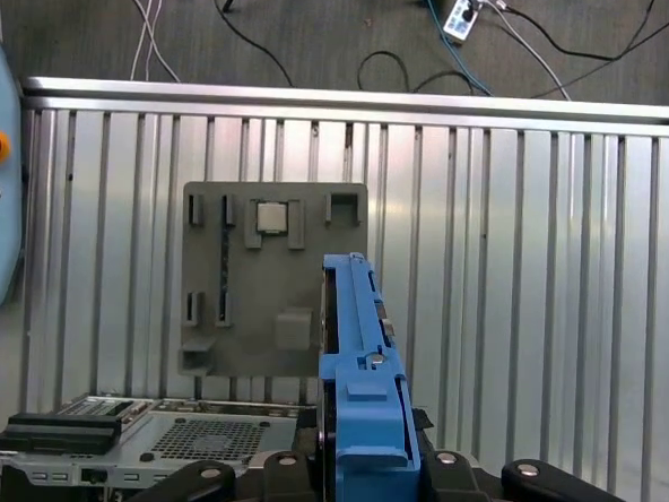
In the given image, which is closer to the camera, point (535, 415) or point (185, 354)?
point (185, 354)

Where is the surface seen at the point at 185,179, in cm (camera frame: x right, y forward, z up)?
(-17.1, 51.3, 8.2)

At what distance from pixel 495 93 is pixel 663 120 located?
0.927 meters

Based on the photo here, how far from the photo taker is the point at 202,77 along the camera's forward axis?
4.498 ft

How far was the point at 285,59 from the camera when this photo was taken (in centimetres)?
137.7

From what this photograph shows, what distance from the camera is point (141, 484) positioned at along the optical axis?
32.7 centimetres

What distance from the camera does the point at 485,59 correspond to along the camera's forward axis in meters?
1.391

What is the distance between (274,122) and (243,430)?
332mm

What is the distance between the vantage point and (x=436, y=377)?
51.1 centimetres

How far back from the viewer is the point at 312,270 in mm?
502

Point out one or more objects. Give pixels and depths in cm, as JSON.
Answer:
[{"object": "bright blue side rail", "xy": [364, 354], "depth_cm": 15.5}]

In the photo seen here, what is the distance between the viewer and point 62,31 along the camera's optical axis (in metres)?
1.372

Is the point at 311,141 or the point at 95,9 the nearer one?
the point at 311,141

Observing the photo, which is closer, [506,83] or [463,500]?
[463,500]

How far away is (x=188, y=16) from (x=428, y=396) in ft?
4.466

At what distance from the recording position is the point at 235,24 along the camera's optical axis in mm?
1378

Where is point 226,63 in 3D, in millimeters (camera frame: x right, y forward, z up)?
(-331, 1373, 574)

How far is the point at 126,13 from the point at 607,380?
1564mm
